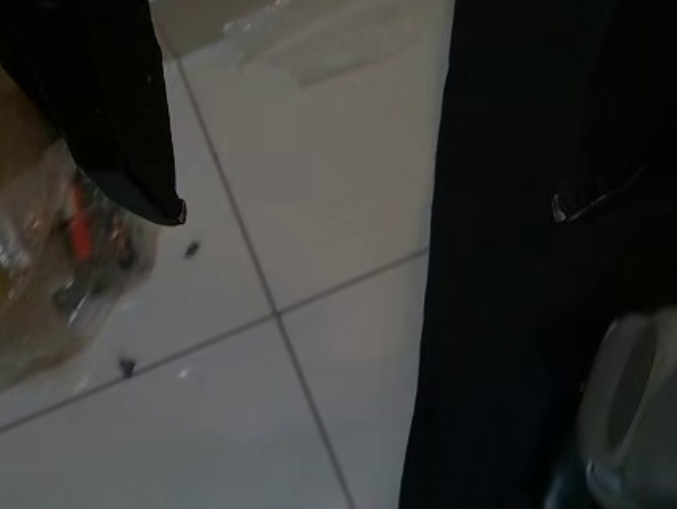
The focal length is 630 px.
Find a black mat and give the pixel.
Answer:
[507, 376]

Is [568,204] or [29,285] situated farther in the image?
[29,285]

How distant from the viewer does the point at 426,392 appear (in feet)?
1.880

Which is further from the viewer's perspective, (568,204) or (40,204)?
(40,204)

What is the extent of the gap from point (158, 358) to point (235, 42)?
1.247 ft

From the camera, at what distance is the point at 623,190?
96 millimetres

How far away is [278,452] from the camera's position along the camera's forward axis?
572 mm

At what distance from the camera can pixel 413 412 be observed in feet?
1.866

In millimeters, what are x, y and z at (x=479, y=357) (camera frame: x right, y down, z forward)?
(128, 94, 577)

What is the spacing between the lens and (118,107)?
8.0cm

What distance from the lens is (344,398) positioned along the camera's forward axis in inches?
23.19

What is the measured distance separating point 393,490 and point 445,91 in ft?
1.349

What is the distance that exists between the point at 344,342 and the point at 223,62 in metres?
0.359

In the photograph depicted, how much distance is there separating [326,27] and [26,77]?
0.704m

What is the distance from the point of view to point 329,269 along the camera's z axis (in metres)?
0.636

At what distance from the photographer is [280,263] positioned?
0.644m

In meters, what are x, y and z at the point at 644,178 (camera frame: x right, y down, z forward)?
(0.043, -0.011, 0.090)
